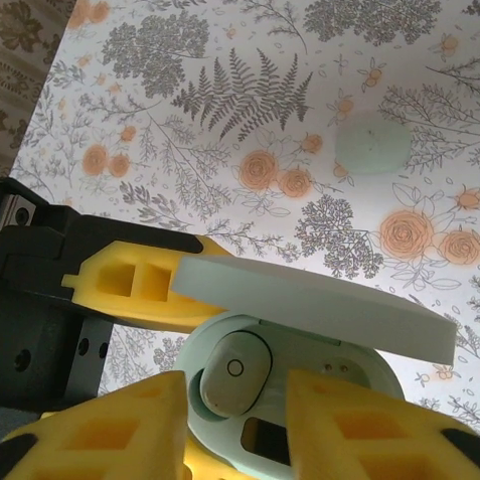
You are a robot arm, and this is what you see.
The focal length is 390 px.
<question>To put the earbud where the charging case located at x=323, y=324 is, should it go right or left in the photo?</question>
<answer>Right</answer>
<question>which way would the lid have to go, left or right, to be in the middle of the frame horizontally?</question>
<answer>Left</answer>
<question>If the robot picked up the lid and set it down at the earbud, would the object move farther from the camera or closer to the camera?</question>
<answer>Farther</answer>
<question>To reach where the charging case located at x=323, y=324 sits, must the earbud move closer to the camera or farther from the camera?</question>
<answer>Closer</answer>
